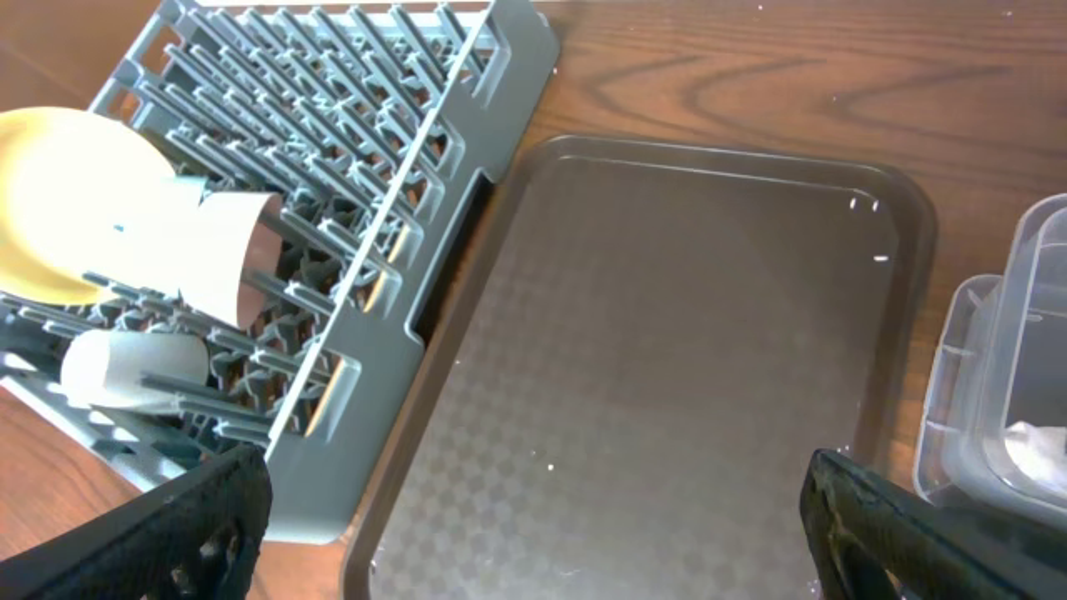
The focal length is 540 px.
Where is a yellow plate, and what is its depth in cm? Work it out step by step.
Pixel: (75, 155)
Edge pixels: (86, 114), (86, 302)
Size in pixels = 302 − 114 = 188 px
True size ≈ 17.9 cm
Distance from the camera = focal length × true size / size in pixels = 540 × 17.9 / 188 = 51.4 cm
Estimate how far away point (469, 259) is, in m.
0.448
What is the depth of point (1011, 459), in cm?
20.3
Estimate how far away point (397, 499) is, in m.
0.396
